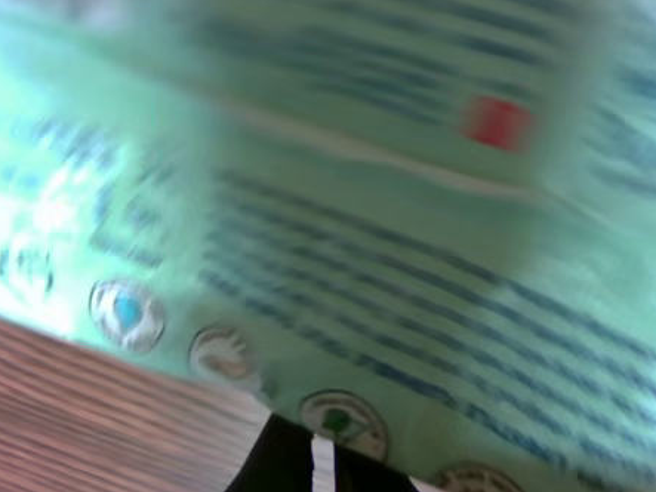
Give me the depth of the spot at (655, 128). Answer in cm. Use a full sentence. The spot at (655, 128) sits 7.3 cm from the camera.
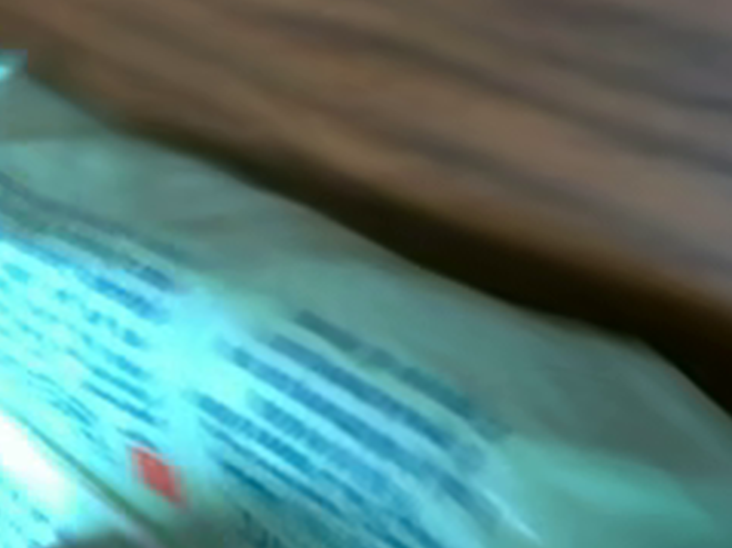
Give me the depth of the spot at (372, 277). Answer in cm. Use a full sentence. The spot at (372, 277) sits 7.7 cm from the camera.
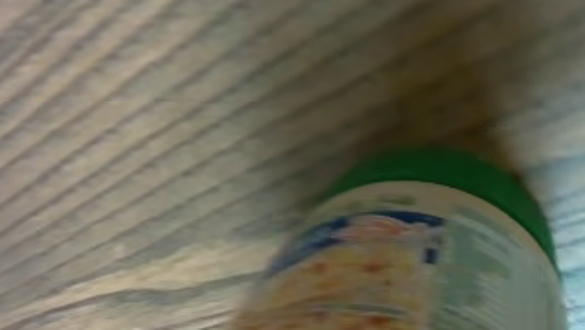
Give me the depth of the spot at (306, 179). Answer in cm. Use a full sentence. The spot at (306, 179) sits 15.9 cm from the camera.
